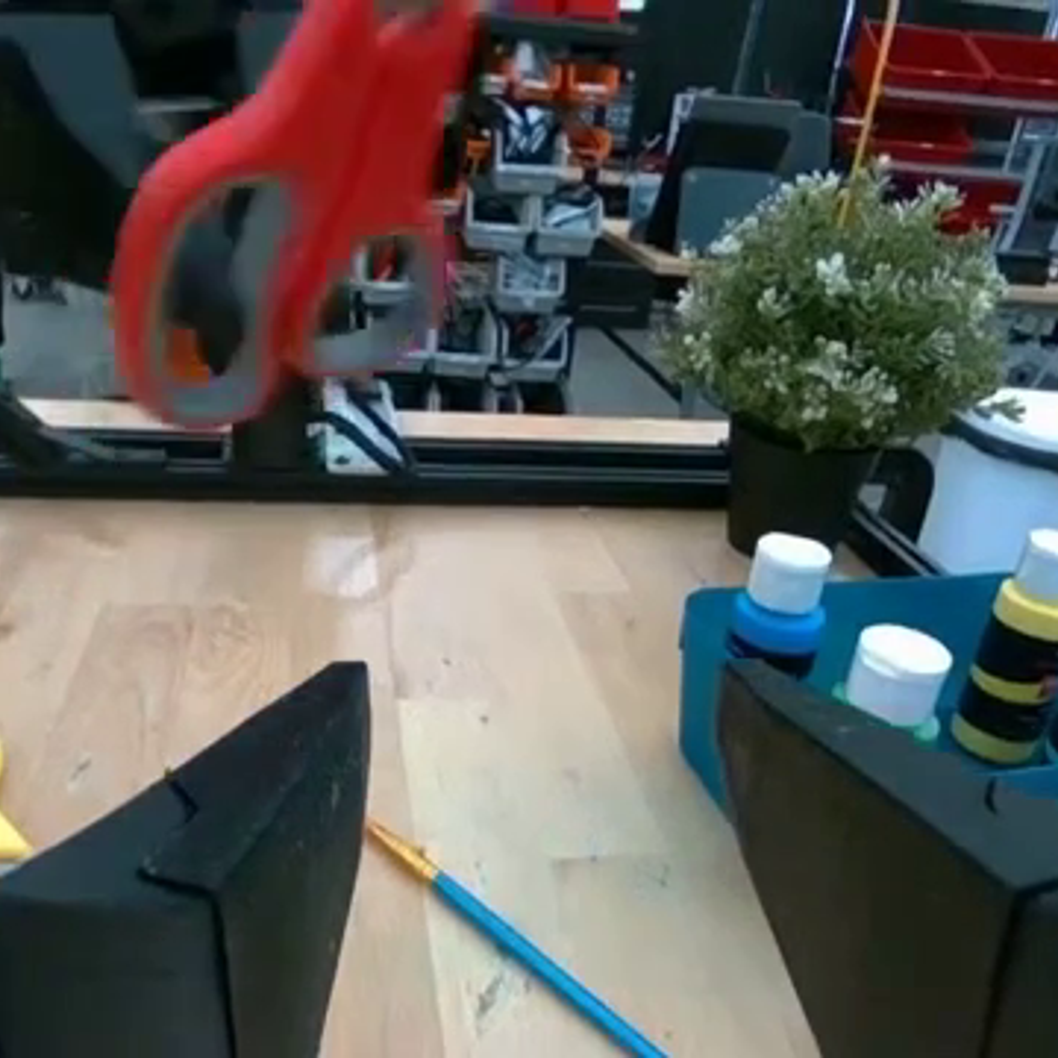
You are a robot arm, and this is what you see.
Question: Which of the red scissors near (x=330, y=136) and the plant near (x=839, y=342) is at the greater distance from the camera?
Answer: The plant

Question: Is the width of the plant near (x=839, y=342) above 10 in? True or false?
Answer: False

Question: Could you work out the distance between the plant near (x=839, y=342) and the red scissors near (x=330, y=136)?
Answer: 37.9 cm

